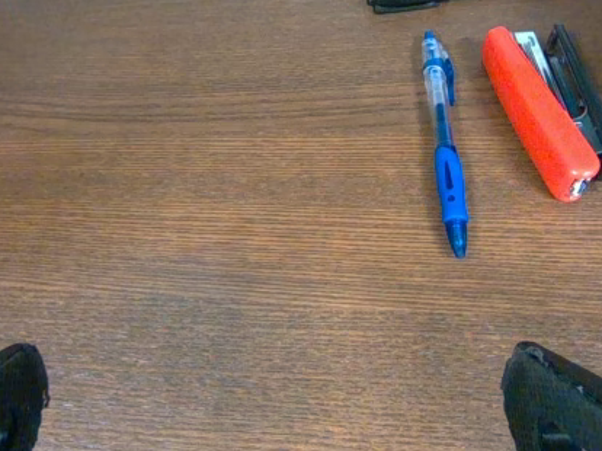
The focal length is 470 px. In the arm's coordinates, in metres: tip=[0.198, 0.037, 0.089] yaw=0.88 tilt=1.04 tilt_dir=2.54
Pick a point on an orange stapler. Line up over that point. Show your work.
Orange stapler: pixel (562, 153)
Where the gripper would land: (319, 432)
Offset right in the picture ≈ 0.112 m
Offset up in the picture ≈ 0.106 m
Picture right, in the arm's axes = (cos(yaw), sin(yaw)) = (cos(0.88), sin(0.88)) = (0.637, 0.771)
Picture up, in the arm's axes = (-sin(yaw), cos(yaw)) = (-0.771, 0.637)
Move = offset right · picture right + offset up · picture up = 0.112 · (0.637, 0.771) + 0.106 · (-0.771, 0.637) = (-0.010, 0.154) m
New position = tip + move = (0.198, 0.037) + (-0.010, 0.154) = (0.188, 0.191) m
Distance to move = √((-0.010)² + 0.154²) = 0.154 m
Lined up to begin with (within 0.02 m)? 0.154 ≥ 0.02, so no
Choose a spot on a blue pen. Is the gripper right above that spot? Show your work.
Blue pen: pixel (439, 66)
Where the gripper would land: (319, 432)
Offset right in the picture ≈ 0.075 m
Offset up in the picture ≈ 0.180 m
Picture right, in the arm's axes = (cos(yaw), sin(yaw)) = (cos(0.88), sin(0.88)) = (0.637, 0.771)
Picture up, in the arm's axes = (-sin(yaw), cos(yaw)) = (-0.771, 0.637)
Move = offset right · picture right + offset up · picture up = 0.075 · (0.637, 0.771) + 0.180 · (-0.771, 0.637) = (-0.091, 0.172) m
New position = tip + move = (0.198, 0.037) + (-0.091, 0.172) = (0.107, 0.209) m
Distance to move = √((-0.091)² + 0.172²) = 0.195 m
Lined up (within 0.02 m)? 0.195 ≥ 0.02, so no
